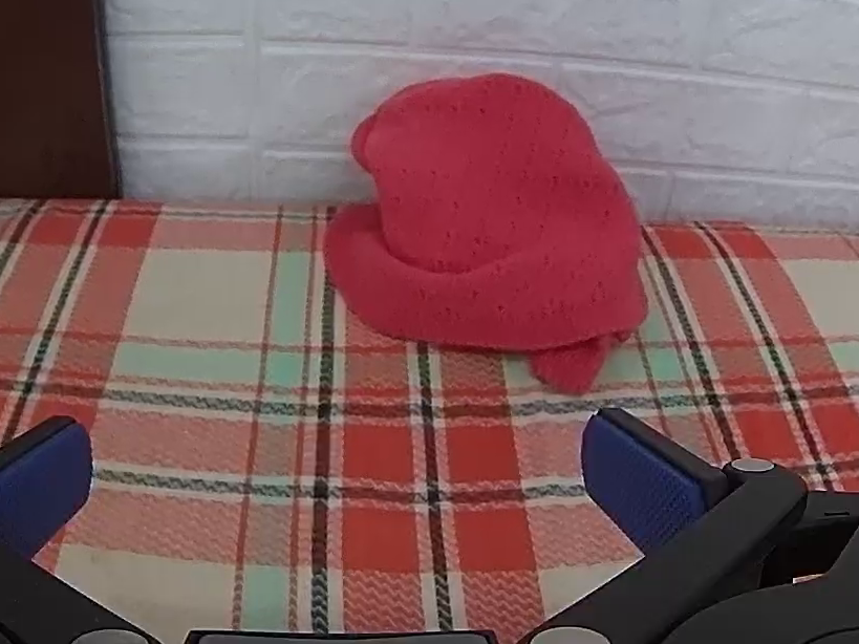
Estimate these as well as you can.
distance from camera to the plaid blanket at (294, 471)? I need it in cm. About 35 centimetres
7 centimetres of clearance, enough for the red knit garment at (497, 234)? No
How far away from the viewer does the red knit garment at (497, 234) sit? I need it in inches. About 16 inches
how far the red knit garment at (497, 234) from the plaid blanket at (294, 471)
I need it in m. About 0.16 metres
